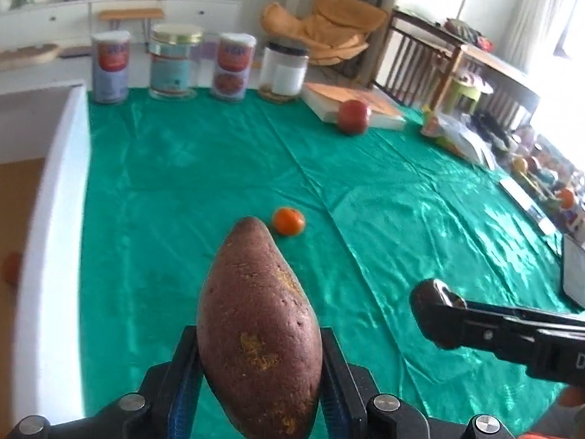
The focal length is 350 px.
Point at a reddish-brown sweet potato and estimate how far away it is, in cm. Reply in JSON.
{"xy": [258, 342], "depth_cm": 9.0}
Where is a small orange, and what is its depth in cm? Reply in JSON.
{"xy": [289, 220], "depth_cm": 36.6}
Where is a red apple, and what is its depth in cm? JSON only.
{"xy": [354, 116], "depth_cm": 56.1}
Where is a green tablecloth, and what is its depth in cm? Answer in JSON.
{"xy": [205, 190], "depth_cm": 40.7}
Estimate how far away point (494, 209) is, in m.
0.550
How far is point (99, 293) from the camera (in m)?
0.285
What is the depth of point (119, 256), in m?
0.317
